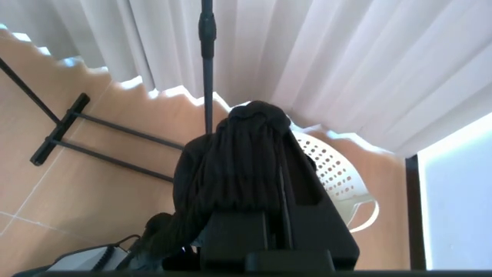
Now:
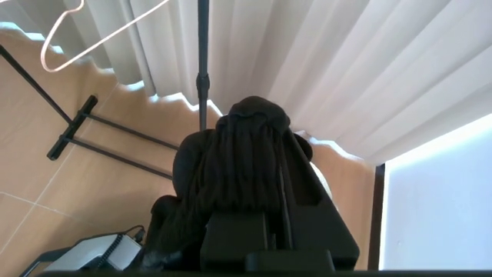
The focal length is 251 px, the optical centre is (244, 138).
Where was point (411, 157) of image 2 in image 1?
[451, 143]
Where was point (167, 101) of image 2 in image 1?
[167, 96]
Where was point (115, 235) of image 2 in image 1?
[105, 248]
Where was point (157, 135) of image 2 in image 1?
[157, 133]
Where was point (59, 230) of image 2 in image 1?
[42, 246]
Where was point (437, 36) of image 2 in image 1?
out of view
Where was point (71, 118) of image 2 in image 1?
[60, 118]
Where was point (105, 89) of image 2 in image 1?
[98, 87]
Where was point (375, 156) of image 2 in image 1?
[403, 148]
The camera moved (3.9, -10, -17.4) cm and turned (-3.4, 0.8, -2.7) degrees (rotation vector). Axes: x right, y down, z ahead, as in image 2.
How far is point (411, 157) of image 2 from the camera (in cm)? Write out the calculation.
Same point in image 1: (451, 143)
Lens distortion: small
Without the rotation = (451, 143) rotated by (3.4, -0.8, 2.7) degrees = (445, 138)
Shift in x = 445 − 411 = 34 px
Pixels from centre = 445 − 244 = 201 px
Depth = (focal length × move right − pixels from centre × move ahead) / shift = (251 × 3.9 − 201 × (-17.4)) / 34 = (978.9 − (-3497.4)) / 34 = 4476.3 / 34 = 131.7 cm
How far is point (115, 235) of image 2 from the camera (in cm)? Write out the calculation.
Same point in image 1: (105, 248)
Lens distortion: small
Without the rotation = (105, 248) rotated by (3.4, -0.8, 2.7) degrees = (99, 225)
Shift in x = 99 − 115 = -16 px
Pixels from centre = 99 − 244 = -145 px
Depth = (focal length × move right − pixels from centre × move ahead) / shift = (251 × 3.9 − (-145) × (-17.4)) / (-16) = (978.9 − 2523) / (-16) = -1544.1 / (-16) = 96.5 cm
